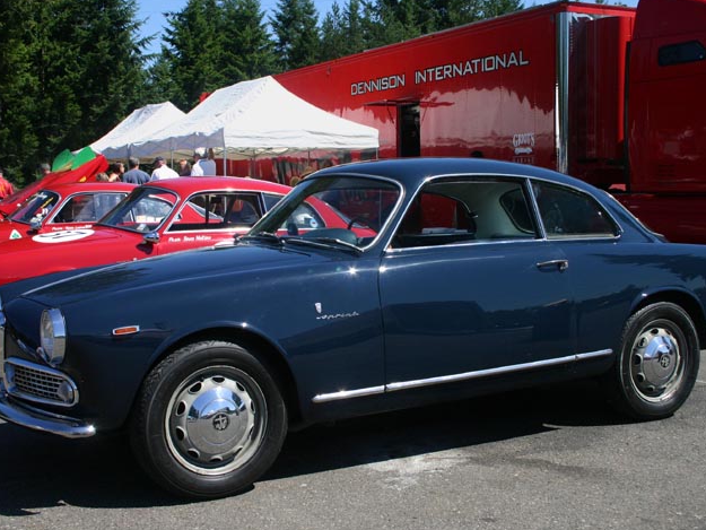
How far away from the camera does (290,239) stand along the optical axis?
15.8 feet

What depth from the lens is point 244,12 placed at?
54032 millimetres

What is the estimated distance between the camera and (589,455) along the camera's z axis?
15.1 feet

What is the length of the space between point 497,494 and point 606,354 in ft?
4.29

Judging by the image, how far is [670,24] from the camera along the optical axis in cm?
1192

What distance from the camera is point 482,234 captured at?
4815 millimetres

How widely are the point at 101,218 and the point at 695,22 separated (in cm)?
827

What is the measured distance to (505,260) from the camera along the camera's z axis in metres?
4.67

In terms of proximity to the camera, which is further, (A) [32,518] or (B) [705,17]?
(B) [705,17]

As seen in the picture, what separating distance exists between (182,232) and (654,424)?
4.01 meters

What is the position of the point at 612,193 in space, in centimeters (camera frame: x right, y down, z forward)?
(391, -107, 1319)

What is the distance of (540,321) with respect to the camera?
4686 millimetres

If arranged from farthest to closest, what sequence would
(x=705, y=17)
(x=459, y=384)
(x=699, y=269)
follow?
(x=705, y=17) → (x=699, y=269) → (x=459, y=384)

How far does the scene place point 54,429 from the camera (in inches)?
147

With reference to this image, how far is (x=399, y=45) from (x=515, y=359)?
11.8 meters

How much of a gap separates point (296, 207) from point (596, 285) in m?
1.76

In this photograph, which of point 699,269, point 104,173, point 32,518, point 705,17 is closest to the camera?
point 32,518

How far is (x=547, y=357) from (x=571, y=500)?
37.3 inches

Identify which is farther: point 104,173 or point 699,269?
point 104,173

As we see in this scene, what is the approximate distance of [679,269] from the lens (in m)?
5.19

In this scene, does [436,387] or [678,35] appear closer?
[436,387]

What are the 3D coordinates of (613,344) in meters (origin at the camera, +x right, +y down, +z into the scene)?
(1.48, 0.45, 4.97)

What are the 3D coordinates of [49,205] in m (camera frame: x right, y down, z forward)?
(-3.05, -0.60, 8.69)
